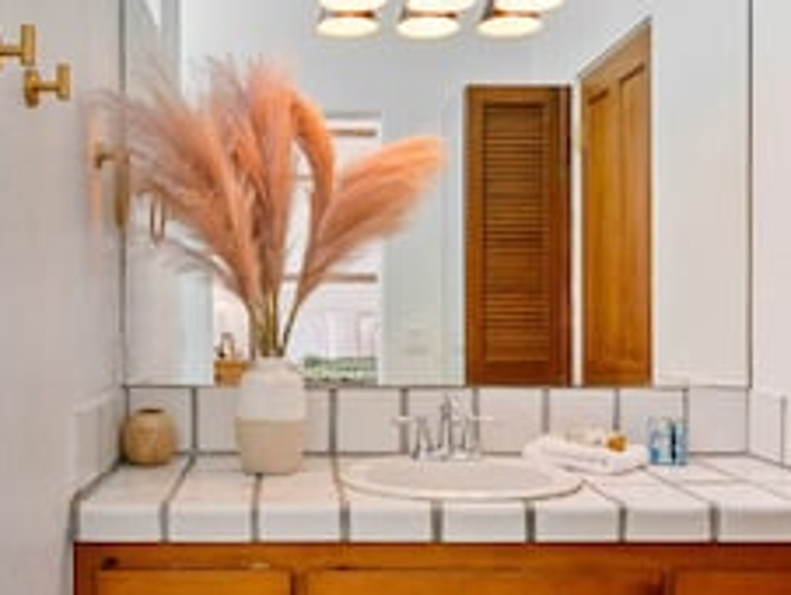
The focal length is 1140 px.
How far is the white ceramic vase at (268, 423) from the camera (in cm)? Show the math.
Endpoints: (272, 356), (271, 476)
Real size ≈ 25.0 cm
Apparent size = √((272 - 271)² + (476 - 356)²) = 120 px
Distance from the camera = focal length · real size / apparent size = 1140 · 25.0 / 120 = 237.5 cm
